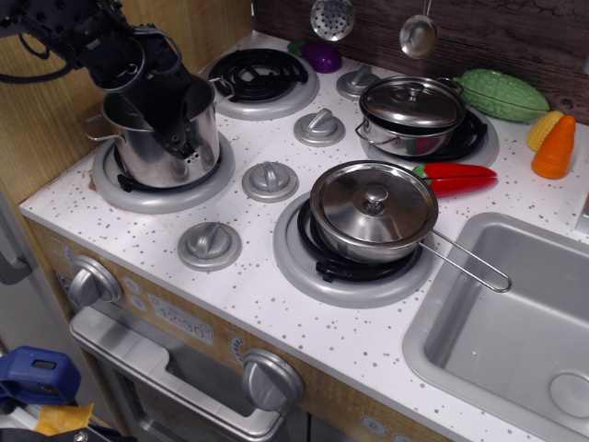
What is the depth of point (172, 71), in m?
0.387
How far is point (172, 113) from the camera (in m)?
0.400
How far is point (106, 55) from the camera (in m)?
0.346
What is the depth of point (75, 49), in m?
0.334
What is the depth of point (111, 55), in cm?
34.9
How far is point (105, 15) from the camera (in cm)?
33.9
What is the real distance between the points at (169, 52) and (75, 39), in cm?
6.0
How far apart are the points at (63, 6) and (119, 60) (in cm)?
7.2
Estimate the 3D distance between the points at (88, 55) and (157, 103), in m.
0.071
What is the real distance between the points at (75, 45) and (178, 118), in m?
0.086
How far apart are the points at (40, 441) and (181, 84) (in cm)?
25.0
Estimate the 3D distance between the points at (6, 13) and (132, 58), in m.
0.104
